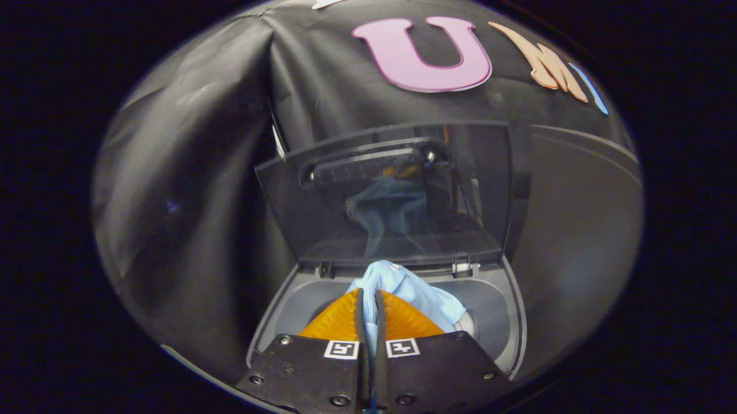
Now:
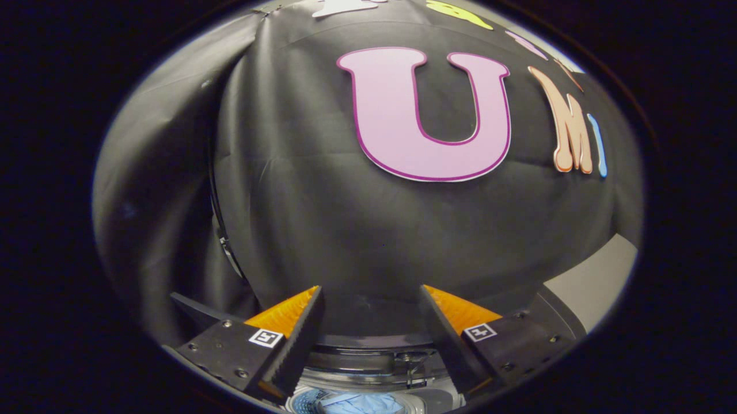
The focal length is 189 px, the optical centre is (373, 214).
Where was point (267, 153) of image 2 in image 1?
[318, 92]
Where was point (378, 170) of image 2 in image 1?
[401, 90]
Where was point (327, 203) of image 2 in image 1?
[369, 116]
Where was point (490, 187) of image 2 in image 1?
[487, 94]
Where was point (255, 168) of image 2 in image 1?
[310, 102]
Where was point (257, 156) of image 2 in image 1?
[310, 95]
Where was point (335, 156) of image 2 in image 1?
[369, 86]
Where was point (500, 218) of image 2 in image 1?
[504, 118]
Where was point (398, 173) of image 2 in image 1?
[415, 89]
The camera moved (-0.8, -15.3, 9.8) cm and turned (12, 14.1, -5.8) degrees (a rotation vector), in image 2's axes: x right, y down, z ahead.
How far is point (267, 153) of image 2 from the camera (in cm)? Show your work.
In image 1: (318, 92)
Lens distortion: too large to triangulate
Depth ≈ 26.8 cm
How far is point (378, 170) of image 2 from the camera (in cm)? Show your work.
In image 1: (401, 90)
Lens distortion: too large to triangulate
Depth ≈ 28.9 cm
